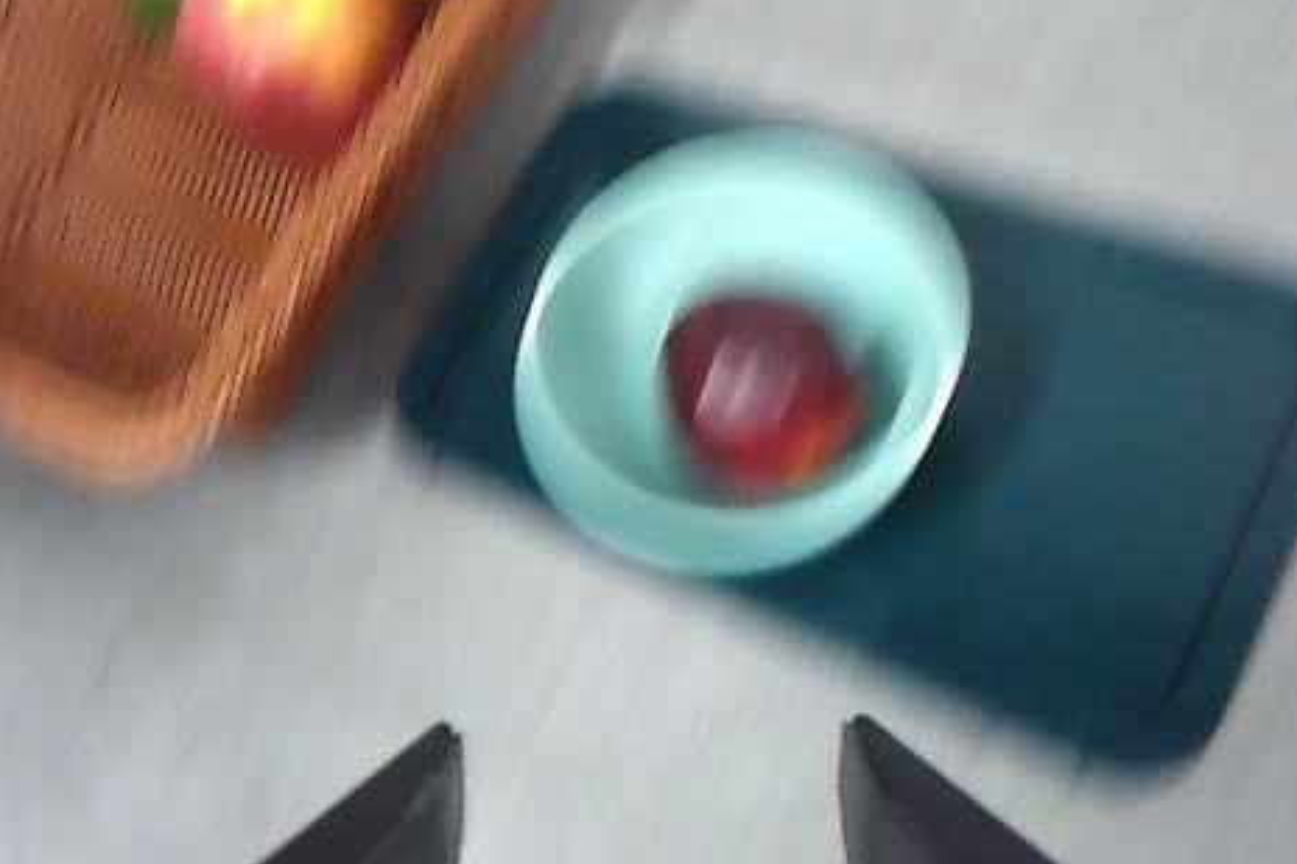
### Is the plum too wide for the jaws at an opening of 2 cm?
Yep

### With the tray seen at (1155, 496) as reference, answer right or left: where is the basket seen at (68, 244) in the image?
left

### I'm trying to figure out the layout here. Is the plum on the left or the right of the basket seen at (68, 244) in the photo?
right

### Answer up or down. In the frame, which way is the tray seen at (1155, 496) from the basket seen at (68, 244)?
down

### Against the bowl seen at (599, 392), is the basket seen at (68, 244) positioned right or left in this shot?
left

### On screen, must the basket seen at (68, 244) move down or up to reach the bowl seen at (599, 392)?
down

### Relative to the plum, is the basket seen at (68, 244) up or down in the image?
up

